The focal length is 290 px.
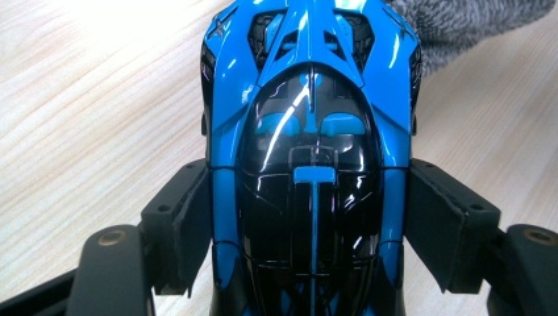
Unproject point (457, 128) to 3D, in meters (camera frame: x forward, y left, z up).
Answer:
(0.196, -0.123, 0.021)

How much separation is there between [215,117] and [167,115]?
118 mm

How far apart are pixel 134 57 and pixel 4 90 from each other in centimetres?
8.1

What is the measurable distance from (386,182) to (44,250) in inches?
6.95

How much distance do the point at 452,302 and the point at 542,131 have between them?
0.143 metres

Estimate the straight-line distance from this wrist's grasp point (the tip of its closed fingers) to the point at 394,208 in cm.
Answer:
4.0

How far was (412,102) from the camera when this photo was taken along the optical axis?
0.082m

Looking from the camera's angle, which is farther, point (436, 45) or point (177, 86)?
point (177, 86)

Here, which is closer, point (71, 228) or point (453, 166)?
point (71, 228)

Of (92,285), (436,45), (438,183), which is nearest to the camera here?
(92,285)

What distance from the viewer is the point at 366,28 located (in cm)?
8.3

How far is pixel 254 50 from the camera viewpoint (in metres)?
0.082

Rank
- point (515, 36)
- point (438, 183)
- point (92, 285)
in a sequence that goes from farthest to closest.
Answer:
point (515, 36) → point (438, 183) → point (92, 285)

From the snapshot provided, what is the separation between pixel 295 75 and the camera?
0.080 meters

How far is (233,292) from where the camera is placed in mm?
79

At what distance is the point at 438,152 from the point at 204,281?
165 mm

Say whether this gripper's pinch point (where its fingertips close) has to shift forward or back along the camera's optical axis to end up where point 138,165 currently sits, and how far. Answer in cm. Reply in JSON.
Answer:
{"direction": "forward", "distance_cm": 5.8}

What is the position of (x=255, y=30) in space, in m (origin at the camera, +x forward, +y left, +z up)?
(0.082, 0.007, 0.037)

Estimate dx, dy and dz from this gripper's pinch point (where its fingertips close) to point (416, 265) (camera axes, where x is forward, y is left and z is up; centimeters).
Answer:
(4.8, -6.9, -5.4)

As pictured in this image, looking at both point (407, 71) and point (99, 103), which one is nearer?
point (407, 71)

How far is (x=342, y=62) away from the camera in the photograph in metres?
0.081

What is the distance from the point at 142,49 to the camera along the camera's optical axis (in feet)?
0.654

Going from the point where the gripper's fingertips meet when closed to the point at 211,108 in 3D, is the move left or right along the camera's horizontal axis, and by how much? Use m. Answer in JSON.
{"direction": "left", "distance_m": 0.029}

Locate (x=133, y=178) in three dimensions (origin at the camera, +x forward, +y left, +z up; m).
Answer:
(0.168, 0.086, -0.012)

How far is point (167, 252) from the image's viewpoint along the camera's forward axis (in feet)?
0.207

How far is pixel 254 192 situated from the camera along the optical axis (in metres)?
0.077

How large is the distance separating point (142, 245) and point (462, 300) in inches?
6.82
